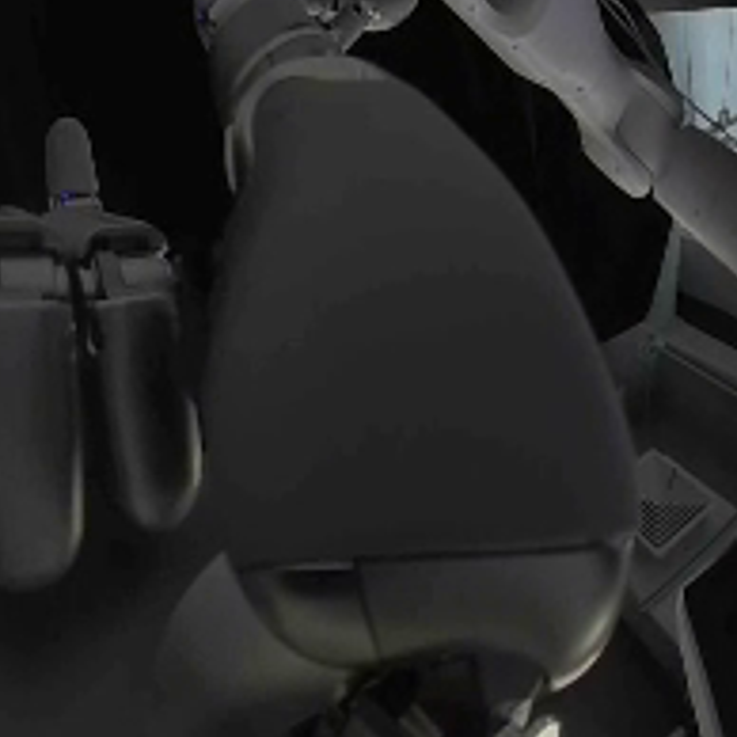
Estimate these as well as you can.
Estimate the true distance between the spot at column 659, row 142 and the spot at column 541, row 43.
about 201 mm
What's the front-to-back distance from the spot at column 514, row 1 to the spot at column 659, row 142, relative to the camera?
about 118 mm
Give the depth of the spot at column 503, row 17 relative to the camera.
about 415 mm
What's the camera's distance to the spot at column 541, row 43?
about 425 mm
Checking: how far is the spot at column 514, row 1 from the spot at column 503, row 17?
about 15 mm
